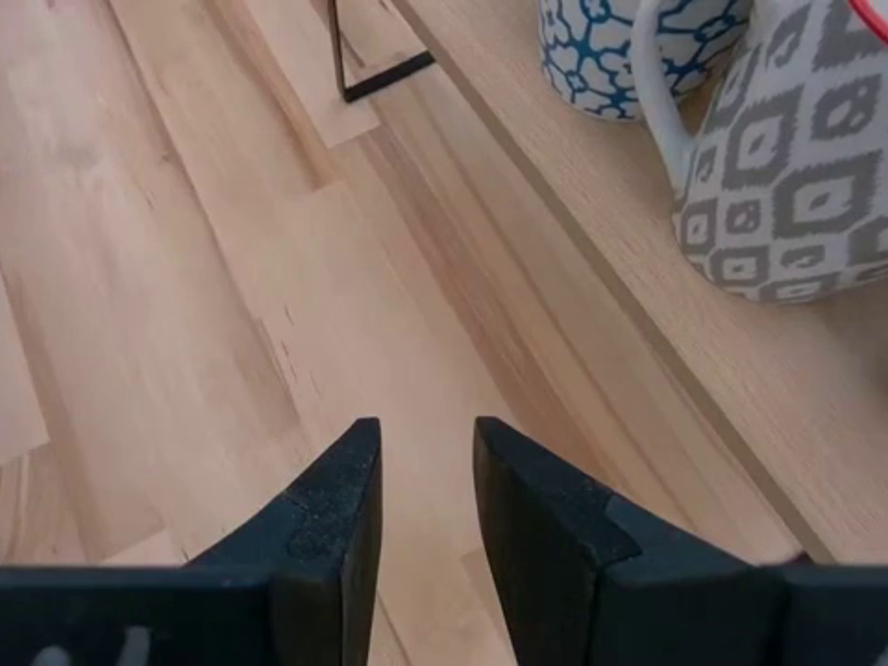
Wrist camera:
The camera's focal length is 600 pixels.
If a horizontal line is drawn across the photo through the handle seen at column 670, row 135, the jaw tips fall below it.
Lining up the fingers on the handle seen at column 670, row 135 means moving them 8 centimeters right and 5 centimeters up.
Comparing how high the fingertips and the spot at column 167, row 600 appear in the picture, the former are higher.
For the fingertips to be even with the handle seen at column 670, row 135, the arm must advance 10 centimeters.
